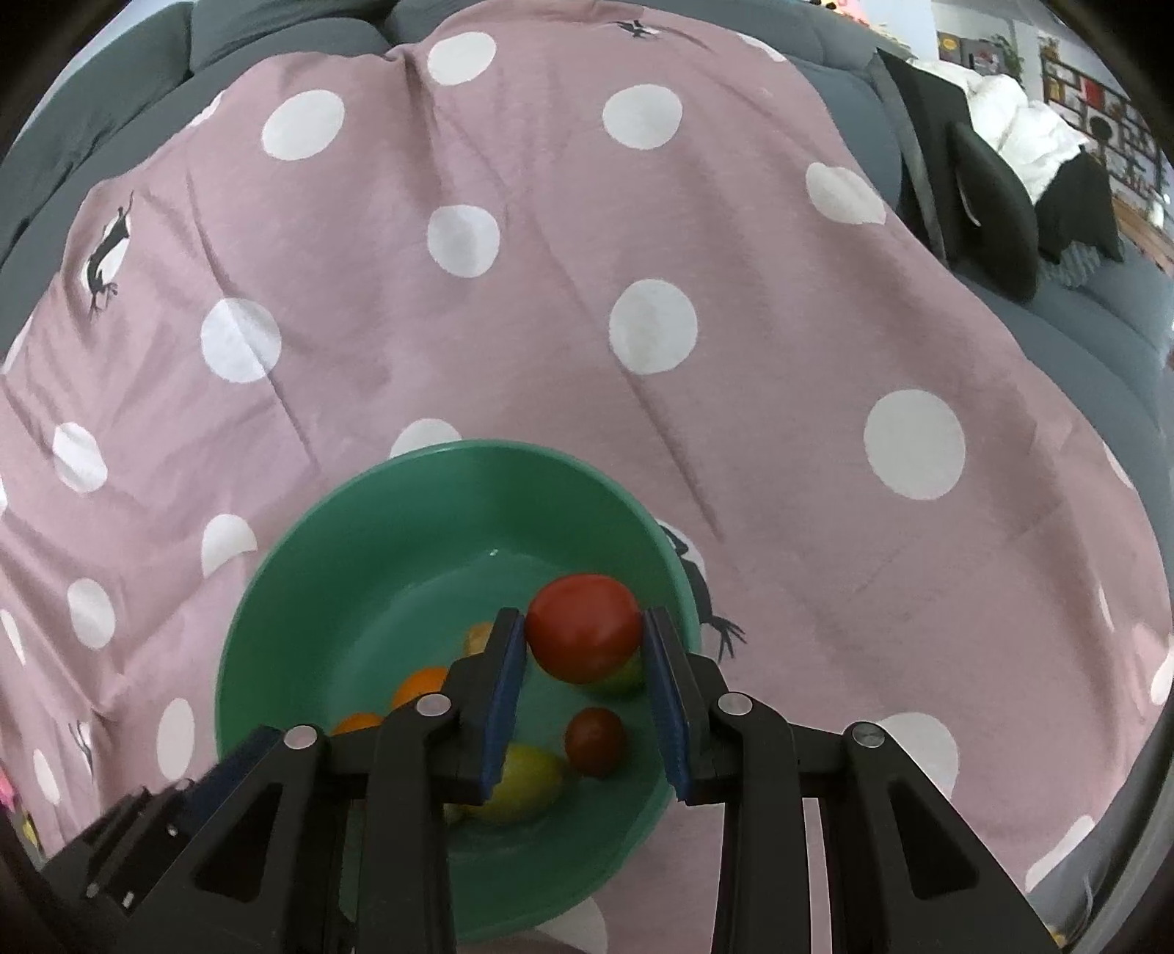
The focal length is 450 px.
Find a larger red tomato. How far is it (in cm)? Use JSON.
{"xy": [585, 617], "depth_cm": 11.4}
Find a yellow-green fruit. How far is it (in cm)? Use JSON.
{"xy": [527, 789], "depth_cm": 14.6}
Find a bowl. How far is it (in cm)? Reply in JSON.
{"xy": [373, 591], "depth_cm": 23.1}
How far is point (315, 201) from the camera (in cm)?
23.1
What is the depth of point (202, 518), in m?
0.291
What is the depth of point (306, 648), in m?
0.196
